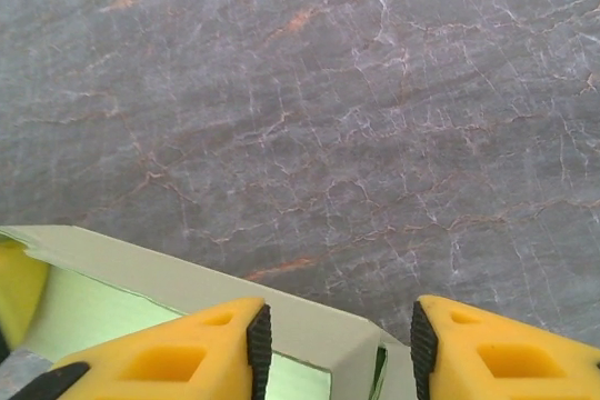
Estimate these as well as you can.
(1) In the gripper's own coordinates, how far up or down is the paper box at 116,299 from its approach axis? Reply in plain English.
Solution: The up/down offset of the paper box at 116,299 from the tool axis, in the end effector's frame, is 4.0 centimeters down.
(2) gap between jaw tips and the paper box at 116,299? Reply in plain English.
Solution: The gap from the gripper tips to the paper box at 116,299 is around 9.8 centimeters.
